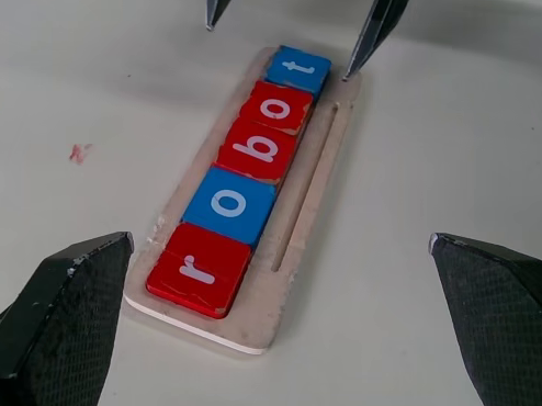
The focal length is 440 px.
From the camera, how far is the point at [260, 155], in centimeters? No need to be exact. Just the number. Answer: 20
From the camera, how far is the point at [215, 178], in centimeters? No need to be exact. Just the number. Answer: 19
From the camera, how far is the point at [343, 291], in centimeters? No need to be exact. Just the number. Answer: 17
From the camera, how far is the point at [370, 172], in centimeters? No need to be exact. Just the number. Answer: 21
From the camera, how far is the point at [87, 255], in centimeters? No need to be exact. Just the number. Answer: 8
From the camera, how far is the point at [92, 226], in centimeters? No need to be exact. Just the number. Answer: 17
